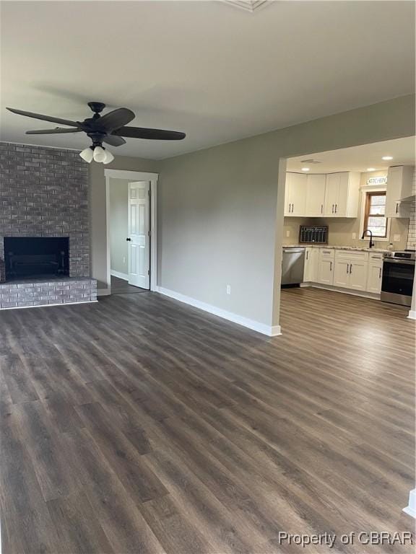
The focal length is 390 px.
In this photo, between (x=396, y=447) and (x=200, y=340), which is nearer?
(x=396, y=447)

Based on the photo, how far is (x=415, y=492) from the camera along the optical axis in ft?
6.38

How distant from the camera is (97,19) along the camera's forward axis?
86.7 inches

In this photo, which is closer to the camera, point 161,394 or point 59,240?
point 161,394

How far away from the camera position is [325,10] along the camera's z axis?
2.07 metres

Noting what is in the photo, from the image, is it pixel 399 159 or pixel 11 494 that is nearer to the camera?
pixel 11 494

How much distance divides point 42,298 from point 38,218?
133 centimetres

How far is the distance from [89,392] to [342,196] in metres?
6.81

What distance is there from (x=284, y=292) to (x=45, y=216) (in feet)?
15.4

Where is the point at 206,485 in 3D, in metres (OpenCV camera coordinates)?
(-0.01, 1.13, 2.13)

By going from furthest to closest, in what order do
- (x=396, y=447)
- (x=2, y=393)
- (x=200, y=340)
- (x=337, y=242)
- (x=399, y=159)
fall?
(x=337, y=242) > (x=399, y=159) > (x=200, y=340) > (x=2, y=393) > (x=396, y=447)

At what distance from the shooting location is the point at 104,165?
22.5 feet

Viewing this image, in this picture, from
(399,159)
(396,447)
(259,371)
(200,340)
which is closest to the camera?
(396,447)

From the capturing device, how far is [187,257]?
6.76 m

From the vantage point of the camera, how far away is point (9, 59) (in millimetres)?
2814

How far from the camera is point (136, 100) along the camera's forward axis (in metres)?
3.71

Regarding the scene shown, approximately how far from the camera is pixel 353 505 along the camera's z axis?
6.57ft

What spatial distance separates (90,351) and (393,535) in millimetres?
3197

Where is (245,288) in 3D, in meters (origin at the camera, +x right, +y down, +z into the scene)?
(0.52, 0.16, 5.38)

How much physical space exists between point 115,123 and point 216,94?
3.02 feet

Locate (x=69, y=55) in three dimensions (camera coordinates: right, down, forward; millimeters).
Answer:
(-948, -1522, 2699)

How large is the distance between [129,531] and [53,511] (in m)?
0.41

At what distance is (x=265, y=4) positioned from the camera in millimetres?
2012
